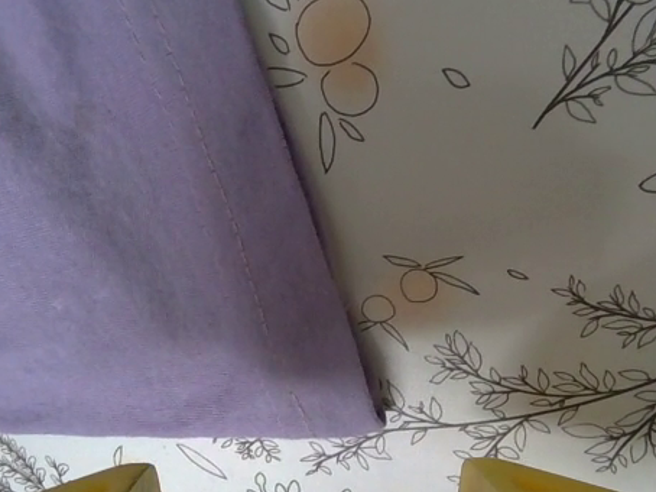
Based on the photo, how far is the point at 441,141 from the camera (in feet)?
0.308

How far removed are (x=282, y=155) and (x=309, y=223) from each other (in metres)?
0.013

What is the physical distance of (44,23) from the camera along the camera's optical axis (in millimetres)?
107

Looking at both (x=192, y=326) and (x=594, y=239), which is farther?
(x=192, y=326)

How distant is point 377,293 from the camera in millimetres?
105

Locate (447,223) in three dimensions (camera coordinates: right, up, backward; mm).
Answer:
(20, 4, -98)

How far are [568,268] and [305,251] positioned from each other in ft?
0.147

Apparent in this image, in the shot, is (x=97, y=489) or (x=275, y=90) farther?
(x=275, y=90)

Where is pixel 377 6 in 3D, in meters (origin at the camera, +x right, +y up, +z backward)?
(0.008, 0.038, -0.091)

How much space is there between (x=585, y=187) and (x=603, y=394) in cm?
3.7

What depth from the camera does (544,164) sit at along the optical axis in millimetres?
91

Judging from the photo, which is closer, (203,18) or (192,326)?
(203,18)

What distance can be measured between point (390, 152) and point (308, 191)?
0.65 inches

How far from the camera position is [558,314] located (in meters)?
0.097

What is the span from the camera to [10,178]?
0.393ft

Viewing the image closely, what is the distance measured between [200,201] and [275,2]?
0.038 m

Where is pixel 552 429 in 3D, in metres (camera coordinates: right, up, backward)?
(0.041, -0.034, -0.104)

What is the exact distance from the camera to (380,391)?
111 mm

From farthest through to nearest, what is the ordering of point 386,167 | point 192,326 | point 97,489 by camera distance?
point 192,326 → point 386,167 → point 97,489

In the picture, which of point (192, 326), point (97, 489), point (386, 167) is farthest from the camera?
point (192, 326)

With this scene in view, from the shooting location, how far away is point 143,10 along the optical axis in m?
0.100

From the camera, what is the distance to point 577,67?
0.086m

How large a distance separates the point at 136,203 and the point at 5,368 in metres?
0.064
